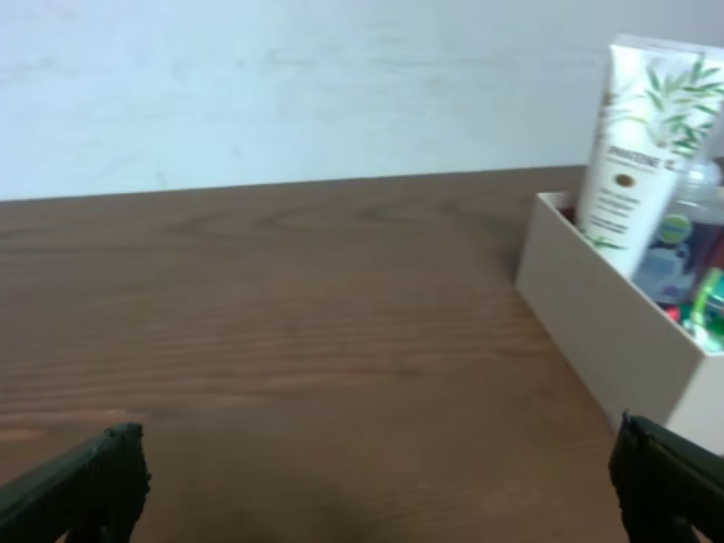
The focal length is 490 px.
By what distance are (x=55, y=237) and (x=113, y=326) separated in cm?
17.1

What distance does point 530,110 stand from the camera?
2.089ft

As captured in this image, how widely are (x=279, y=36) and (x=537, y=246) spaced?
1.141 ft

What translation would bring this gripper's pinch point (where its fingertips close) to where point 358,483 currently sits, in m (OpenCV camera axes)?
(-0.003, 0.085, 0.178)

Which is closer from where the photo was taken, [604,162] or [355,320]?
[604,162]

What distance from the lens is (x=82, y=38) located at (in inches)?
18.87

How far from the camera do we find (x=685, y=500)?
73 mm

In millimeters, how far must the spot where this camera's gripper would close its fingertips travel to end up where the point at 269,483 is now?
202

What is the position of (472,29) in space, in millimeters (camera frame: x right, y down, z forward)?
(128, -280, 562)

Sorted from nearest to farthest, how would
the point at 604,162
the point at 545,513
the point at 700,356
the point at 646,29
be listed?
the point at 700,356 < the point at 545,513 < the point at 604,162 < the point at 646,29

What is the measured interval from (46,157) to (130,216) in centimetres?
11.4

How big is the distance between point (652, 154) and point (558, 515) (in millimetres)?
228

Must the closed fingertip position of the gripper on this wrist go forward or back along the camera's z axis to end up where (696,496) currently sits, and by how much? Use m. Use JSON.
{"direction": "back", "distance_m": 0.025}

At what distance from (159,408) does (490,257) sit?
32.6cm

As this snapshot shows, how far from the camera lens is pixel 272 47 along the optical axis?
0.524m

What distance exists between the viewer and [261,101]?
55.1 cm

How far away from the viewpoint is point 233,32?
507 millimetres

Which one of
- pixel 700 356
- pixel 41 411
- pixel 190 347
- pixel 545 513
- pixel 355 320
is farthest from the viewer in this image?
pixel 355 320

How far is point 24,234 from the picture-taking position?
0.487m

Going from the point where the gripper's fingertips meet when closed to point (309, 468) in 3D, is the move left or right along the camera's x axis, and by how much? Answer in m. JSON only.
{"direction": "left", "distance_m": 0.030}

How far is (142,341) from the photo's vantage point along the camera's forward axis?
36.4 cm

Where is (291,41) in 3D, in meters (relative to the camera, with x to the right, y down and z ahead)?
(-0.075, -0.246, 0.525)

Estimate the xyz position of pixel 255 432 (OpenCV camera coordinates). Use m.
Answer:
(-0.065, 0.098, 0.300)

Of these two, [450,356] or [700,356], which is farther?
[450,356]

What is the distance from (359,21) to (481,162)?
0.245 metres

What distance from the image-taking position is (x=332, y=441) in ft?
0.972

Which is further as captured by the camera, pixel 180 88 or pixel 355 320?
pixel 180 88
